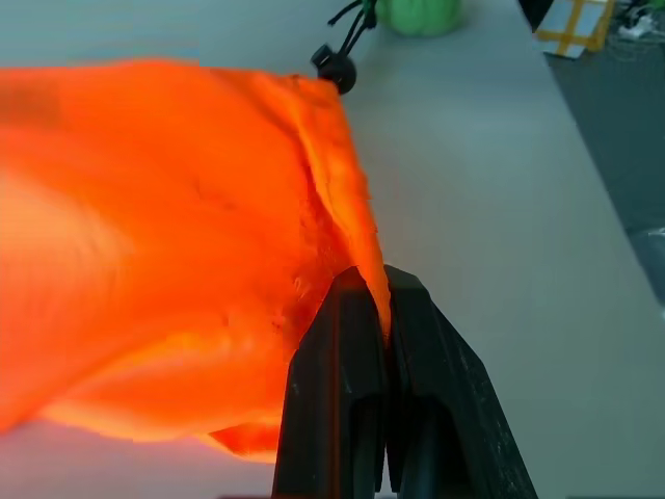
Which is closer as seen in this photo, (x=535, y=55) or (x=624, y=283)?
(x=624, y=283)

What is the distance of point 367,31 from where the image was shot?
22.5 cm

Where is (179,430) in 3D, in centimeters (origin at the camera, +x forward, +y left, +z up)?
(10.1, 3.8, -4.4)

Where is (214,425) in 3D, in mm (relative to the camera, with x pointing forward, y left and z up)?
(98, 28, -42)

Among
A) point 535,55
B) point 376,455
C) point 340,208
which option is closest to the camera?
point 376,455

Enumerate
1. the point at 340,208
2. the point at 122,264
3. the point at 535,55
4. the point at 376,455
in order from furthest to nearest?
1. the point at 535,55
2. the point at 122,264
3. the point at 340,208
4. the point at 376,455

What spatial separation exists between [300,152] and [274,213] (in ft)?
0.067

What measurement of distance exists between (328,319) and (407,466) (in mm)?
26

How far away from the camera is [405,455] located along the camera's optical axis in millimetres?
64

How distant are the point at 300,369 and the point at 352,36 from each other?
195mm

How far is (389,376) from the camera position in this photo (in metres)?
0.067

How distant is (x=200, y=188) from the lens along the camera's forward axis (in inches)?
4.86

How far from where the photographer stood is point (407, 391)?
0.060 meters

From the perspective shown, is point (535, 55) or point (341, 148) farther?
point (535, 55)

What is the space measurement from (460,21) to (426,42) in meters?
0.035

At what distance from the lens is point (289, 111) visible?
0.423ft

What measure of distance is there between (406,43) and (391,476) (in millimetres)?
217

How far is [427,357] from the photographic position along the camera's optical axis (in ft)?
0.210

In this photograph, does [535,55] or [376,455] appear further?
[535,55]

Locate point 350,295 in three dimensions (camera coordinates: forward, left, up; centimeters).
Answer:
(7.5, -0.3, -0.8)

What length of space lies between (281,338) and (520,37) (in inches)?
9.06

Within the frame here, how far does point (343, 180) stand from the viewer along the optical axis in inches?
4.05

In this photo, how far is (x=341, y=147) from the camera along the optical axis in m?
0.112
